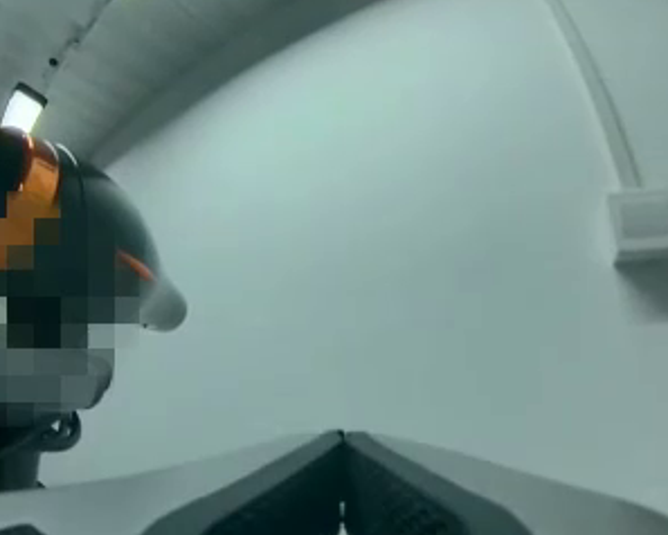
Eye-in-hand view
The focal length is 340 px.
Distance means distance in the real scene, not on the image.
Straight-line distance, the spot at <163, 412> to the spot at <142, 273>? About 29.9 inches.
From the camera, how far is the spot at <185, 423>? About 27.8 inches.
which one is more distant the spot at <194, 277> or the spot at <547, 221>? The farther one is the spot at <194, 277>.
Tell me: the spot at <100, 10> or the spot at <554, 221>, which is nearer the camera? That's the spot at <554, 221>.
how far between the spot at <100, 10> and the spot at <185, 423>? They're about 72.5 inches apart.
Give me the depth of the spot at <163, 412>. Roughly 30.1 inches from the viewpoint.
